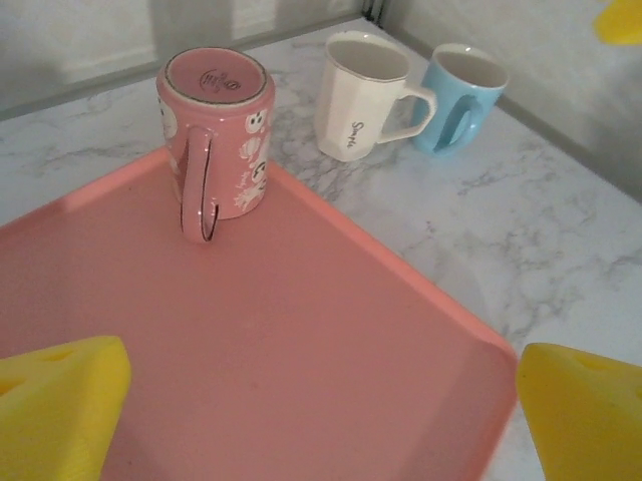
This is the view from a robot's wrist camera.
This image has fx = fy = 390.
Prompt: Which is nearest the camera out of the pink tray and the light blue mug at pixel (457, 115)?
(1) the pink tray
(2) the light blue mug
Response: 1

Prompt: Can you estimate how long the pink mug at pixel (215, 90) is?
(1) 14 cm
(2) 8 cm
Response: 1

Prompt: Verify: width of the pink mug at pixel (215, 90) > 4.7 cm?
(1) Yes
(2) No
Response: 1

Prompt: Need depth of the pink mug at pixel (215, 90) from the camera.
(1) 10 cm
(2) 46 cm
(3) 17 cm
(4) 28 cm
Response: 4

